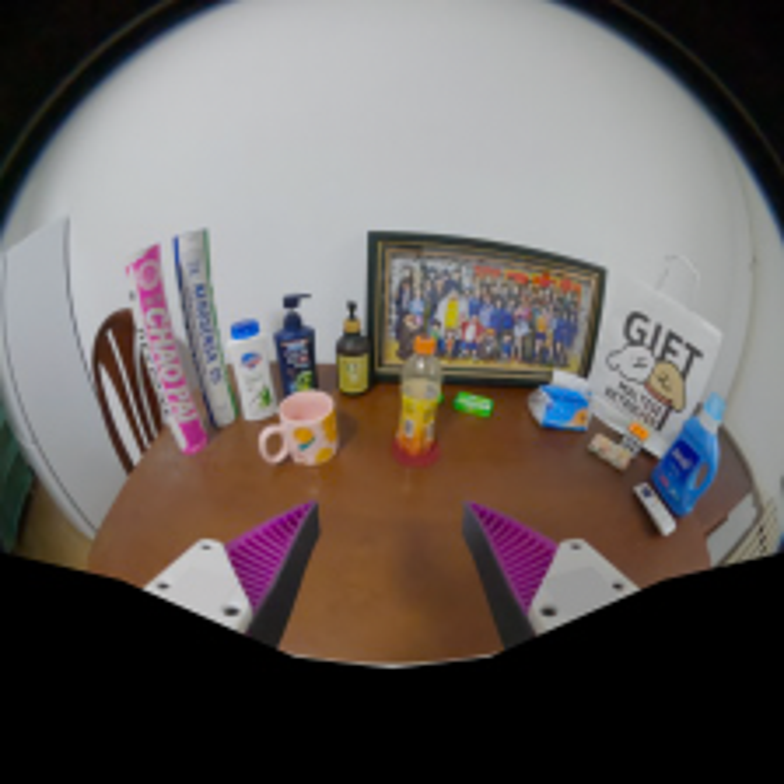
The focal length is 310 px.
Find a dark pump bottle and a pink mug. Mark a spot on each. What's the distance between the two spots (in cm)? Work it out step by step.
Dark pump bottle: pixel (351, 348), depth ~ 62.6 cm
Pink mug: pixel (313, 442), depth ~ 47.9 cm
Gap in the image plane ~ 17.7 cm
Depth gap = 62.6 - 47.9 = 14.7 cm
Straight-line distance = sqrt(gap in the image plane**2 + depth gap**2) = sqrt(17.7**2 + 14.7**2) = 23.0 cm
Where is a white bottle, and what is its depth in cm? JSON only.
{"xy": [250, 351], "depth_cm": 52.0}
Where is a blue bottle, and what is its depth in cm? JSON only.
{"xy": [295, 344], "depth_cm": 55.3}
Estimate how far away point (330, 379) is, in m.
0.760
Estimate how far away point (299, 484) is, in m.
0.467
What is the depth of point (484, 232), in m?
0.656
